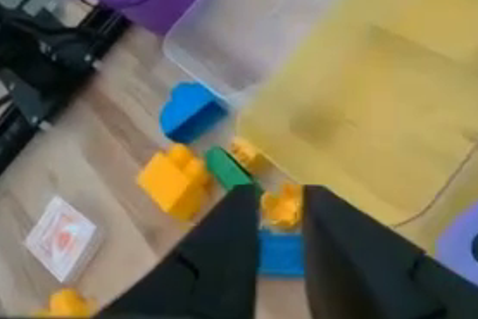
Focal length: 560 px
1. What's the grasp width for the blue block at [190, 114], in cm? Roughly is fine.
I'd estimate 6 centimetres.
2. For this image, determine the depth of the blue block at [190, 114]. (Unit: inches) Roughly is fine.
Close to 22 inches.
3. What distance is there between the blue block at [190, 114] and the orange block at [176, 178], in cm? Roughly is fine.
My estimate is 7 centimetres.
